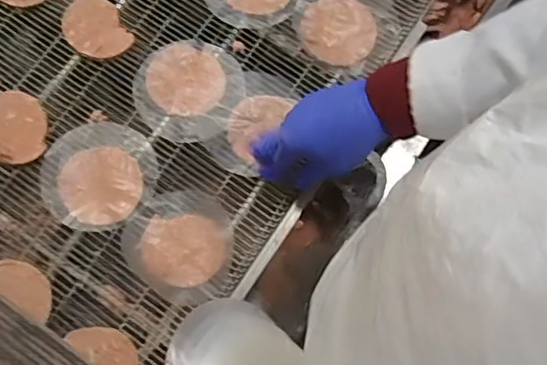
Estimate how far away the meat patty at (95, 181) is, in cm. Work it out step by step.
Endpoints: (56, 185), (144, 185)
True size: about 9.4 cm
Size in pixels = 144 - 56 = 88 px
Focal length: about 550 px
Distance from the camera = focal length * true size / size in pixels = 550 * 9.4 / 88 = 58.8 cm
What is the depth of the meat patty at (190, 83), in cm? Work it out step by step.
Endpoints: (144, 79), (226, 79)
True size: about 9.3 cm
Size in pixels = 226 - 144 = 82 px
Distance from the camera = focal length * true size / size in pixels = 550 * 9.3 / 82 = 62.4 cm
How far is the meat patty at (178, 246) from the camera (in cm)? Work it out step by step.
Endpoints: (137, 248), (229, 248)
True size: about 9.6 cm
Size in pixels = 229 - 137 = 92 px
Distance from the camera = focal length * true size / size in pixels = 550 * 9.6 / 92 = 57.4 cm
